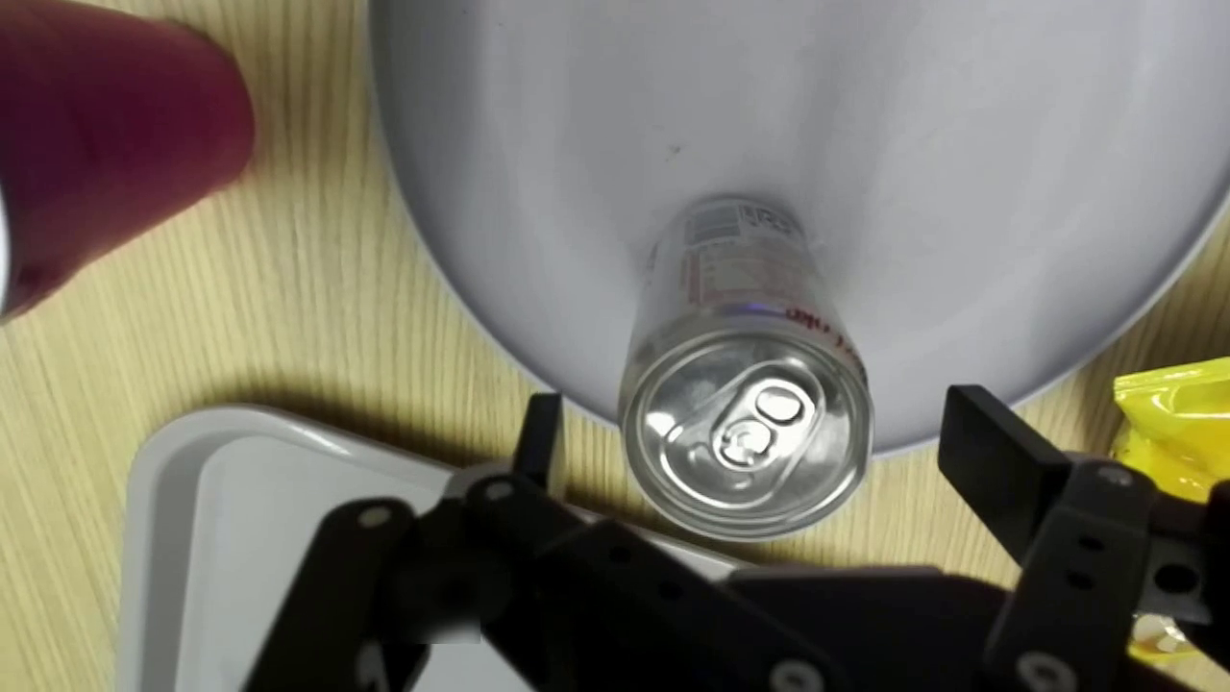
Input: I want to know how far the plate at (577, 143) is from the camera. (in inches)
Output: 9.0 in
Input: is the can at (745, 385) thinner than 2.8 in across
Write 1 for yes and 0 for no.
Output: 1
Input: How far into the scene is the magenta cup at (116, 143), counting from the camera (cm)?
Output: 16.4 cm
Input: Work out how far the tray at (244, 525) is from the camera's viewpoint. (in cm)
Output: 29.4 cm
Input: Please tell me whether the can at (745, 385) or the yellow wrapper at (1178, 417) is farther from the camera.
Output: The yellow wrapper
